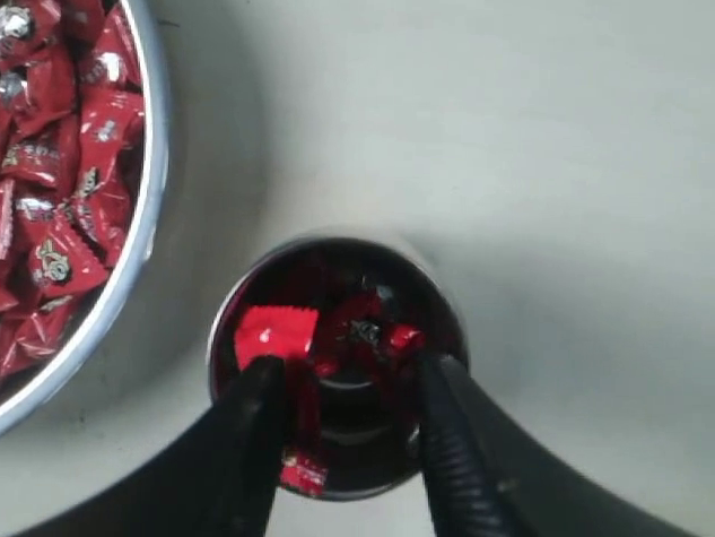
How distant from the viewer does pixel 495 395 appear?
0.22 m

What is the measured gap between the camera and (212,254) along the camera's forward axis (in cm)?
21.7

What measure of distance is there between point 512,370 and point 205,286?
0.12 m

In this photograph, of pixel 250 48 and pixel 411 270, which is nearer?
pixel 411 270

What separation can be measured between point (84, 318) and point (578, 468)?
0.19 m

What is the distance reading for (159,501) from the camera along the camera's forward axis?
2.64 inches

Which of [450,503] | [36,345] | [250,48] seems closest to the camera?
[450,503]

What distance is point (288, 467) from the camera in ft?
0.39

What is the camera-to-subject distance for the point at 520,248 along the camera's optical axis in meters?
0.21

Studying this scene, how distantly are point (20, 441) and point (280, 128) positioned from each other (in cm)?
15.9

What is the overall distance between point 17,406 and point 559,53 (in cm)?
22.6

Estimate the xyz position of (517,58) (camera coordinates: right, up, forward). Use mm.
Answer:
(61, 80, 209)

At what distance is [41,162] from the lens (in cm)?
19.9

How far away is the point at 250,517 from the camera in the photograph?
0.285 ft

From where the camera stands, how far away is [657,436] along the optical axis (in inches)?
8.48

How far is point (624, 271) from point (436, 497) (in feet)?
0.47

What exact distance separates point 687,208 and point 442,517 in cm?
16.8

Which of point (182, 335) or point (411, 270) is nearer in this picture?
point (411, 270)

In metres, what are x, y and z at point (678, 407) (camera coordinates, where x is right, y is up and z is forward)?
(0.121, -0.052, 0.215)

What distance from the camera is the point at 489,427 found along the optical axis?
8.7 cm

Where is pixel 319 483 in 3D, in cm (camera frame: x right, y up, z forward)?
(-0.8, -4.6, 12.3)

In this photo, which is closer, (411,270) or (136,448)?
(411,270)

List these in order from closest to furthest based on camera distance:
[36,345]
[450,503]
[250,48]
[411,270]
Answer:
[450,503] < [411,270] < [36,345] < [250,48]
